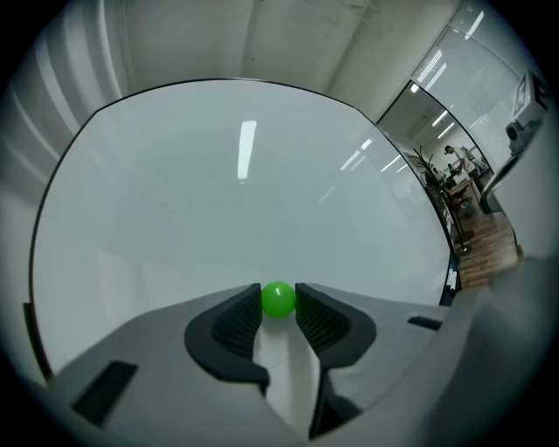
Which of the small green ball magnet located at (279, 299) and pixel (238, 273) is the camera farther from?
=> Pixel (238, 273) is further away.
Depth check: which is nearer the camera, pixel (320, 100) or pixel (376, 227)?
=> Pixel (376, 227) is the nearer one.
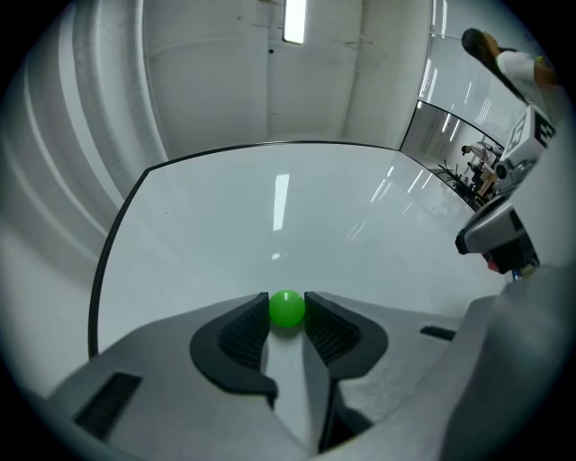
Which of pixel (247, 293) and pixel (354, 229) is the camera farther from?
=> Pixel (354, 229) is further away.
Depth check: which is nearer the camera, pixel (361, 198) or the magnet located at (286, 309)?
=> The magnet located at (286, 309) is the nearer one.
